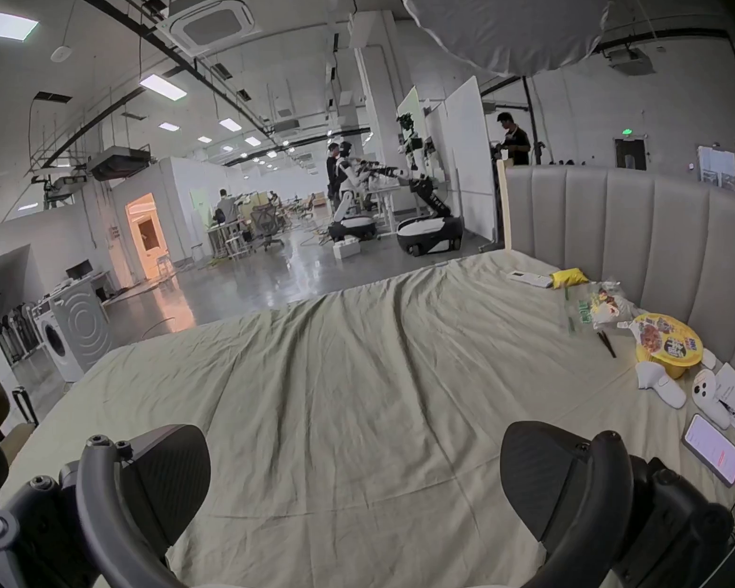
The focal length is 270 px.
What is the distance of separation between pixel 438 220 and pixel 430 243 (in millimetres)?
283

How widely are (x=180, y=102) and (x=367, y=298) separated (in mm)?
7676

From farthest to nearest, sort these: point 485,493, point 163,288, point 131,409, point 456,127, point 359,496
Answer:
point 163,288, point 456,127, point 131,409, point 359,496, point 485,493

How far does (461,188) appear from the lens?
3144 mm

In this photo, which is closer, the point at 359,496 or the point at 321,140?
the point at 359,496

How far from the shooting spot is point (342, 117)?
6250 millimetres

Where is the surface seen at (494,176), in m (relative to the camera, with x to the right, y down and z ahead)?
(1.235, -1.142, 2.276)

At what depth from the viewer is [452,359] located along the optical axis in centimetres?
52.5

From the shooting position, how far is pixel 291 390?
1.708ft

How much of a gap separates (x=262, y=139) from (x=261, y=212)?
3473 millimetres

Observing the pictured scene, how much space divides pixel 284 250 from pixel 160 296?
2.556 metres

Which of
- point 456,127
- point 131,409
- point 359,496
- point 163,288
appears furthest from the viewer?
point 163,288

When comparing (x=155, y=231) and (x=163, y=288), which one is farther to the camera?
(x=155, y=231)

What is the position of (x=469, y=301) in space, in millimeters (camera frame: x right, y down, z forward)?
(290, 21, 729)

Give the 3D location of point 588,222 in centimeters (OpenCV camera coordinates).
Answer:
(65.7, -21.5, 60.6)

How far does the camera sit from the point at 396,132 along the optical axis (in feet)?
17.156

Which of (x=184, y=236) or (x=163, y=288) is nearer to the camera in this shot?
(x=163, y=288)

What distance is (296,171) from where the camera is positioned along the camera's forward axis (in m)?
6.573

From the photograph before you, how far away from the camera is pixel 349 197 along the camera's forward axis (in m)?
3.857

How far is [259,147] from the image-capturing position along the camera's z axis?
652.9 centimetres

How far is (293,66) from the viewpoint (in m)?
5.160

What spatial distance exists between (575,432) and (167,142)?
8801 mm

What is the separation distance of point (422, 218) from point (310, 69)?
240.59 inches
